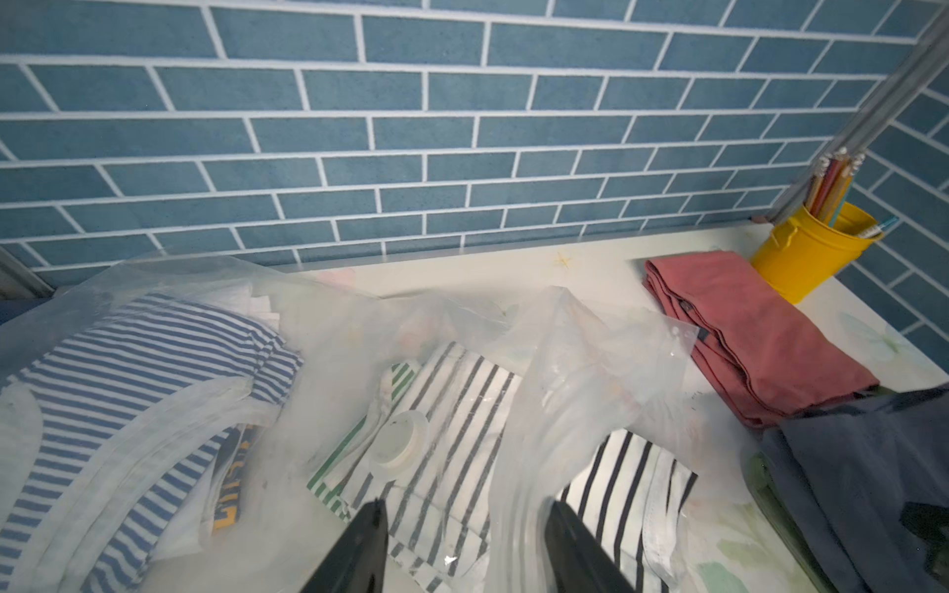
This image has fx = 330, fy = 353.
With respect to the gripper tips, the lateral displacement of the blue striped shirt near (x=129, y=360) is 32.2 cm to the left.
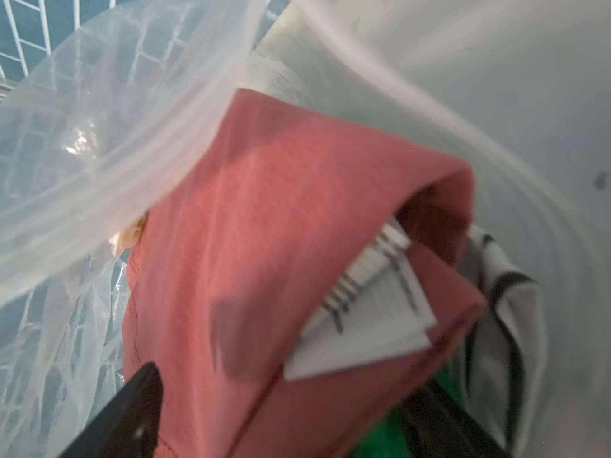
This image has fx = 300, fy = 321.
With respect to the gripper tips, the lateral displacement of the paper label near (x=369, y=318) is 2.2 cm to the right.
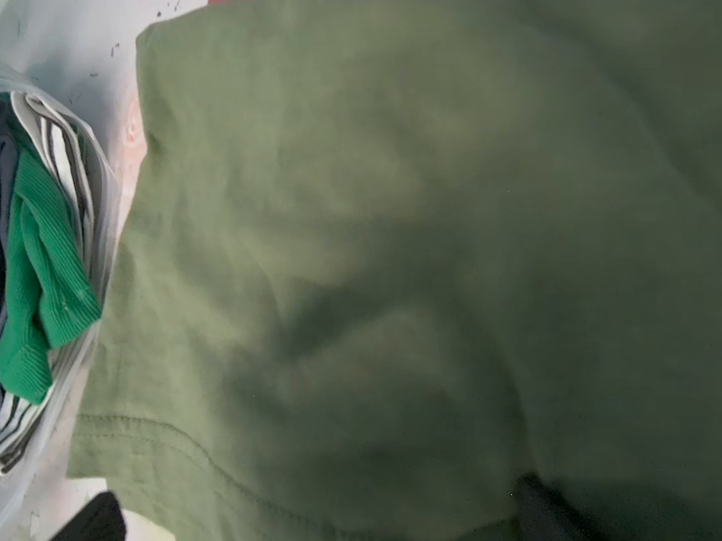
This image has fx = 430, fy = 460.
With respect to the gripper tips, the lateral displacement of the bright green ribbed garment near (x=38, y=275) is 14.9 cm to the left.
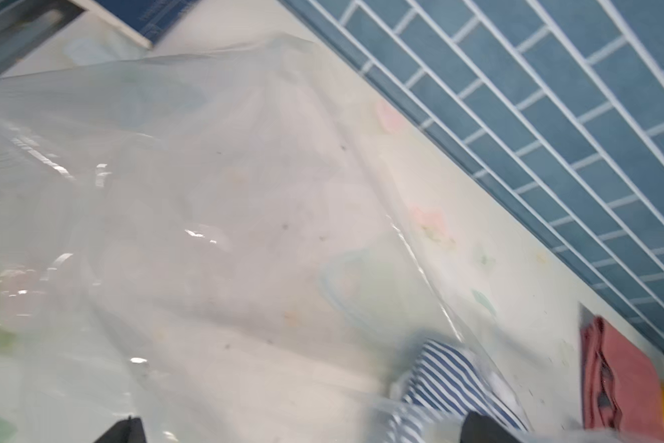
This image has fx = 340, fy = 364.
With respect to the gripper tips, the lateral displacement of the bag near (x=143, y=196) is 13.2 cm to the left.
